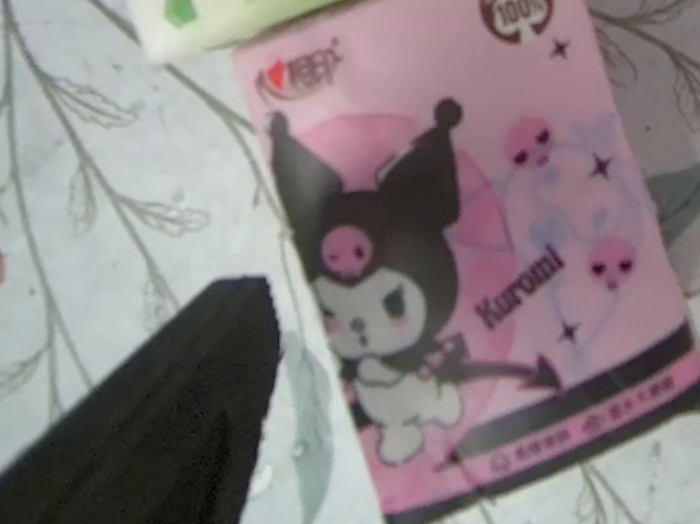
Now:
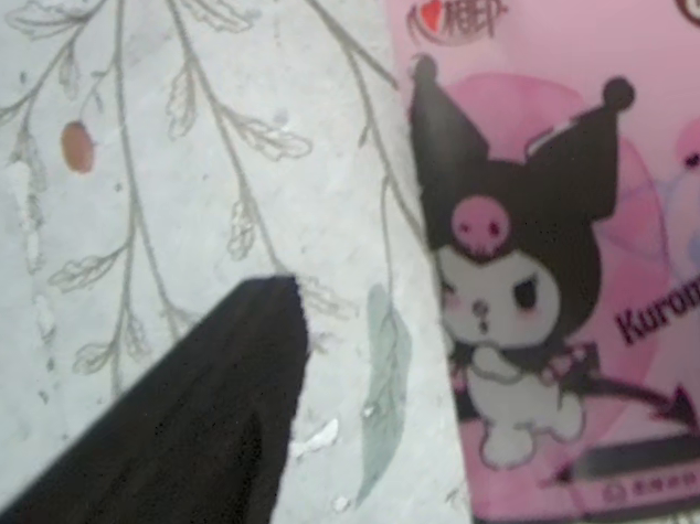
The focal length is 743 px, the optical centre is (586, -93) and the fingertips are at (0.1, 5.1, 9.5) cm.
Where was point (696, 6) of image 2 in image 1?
[503, 24]
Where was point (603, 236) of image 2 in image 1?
[454, 238]
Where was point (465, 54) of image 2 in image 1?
[311, 105]
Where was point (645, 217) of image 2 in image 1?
[487, 215]
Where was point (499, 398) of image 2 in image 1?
[386, 401]
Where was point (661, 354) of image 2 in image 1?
[520, 331]
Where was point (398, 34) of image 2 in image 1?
[251, 99]
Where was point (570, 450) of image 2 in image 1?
[454, 433]
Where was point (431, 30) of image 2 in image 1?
[278, 89]
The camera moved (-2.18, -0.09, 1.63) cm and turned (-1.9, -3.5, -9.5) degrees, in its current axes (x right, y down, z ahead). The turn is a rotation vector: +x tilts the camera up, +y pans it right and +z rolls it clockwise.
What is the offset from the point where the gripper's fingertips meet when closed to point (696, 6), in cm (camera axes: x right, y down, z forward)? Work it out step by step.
In image 1: (503, 24)
Lens distortion: small
Corrected for the turn = (503, 24) rotated by (1.9, 3.5, 9.5) degrees = (533, -13)
Shift in x = 533 − 696 = -163 px
Pixels from centre = 533 − 586 = -53 px
Depth = (focal length × move right − pixels from centre × move ahead) / shift = (743 × (-2.18) − (-53) × 1.63) / (-163) = (-1619.74 − (-86.39)) / (-163) = -1533.35 / (-163) = 9.4 cm
Right of the camera = (x − centre x) × depth / focal length = (696 − 586) × 9.4 / 743 = 1.4 cm
Down from the camera = (y − centre y) × depth / focal length = (6 − (-93)) × 9.4 / 743 = 1.3 cm
Offset = (right, down, depth) − fingertips = (1.4, 1.3, 9.4) − (0.1, 5.1, 9.5) = (1.3, -3.8, -0.1) cm
Between the fingers? no
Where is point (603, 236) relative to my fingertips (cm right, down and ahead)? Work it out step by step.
In image 1: (454, 238)
Lens distortion: small
Corrected for the turn = (454, 238) rotated by (1.9, 3.5, 9.5) degrees = (452, 184)
Shift in x = 452 − 603 = -151 px
Pixels from centre = 452 − 586 = -134 px
Depth = (focal length × move right − pixels from centre × move ahead) / shift = (743 × (-2.18) − (-134) × 1.63) / (-151) = (-1619.74 − (-218.42)) / (-151) = -1401.32 / (-151) = 9.3 cm
Right of the camera ≈ 0.2 cm
Down from the camera ≈ 3.8 cm
Offset = (right, down, depth) − fingertips = (0.2, 3.8, 9.3) − (0.1, 5.1, 9.5) = (0.1, -1.3, -0.2) cm
Between the fingers? maybe
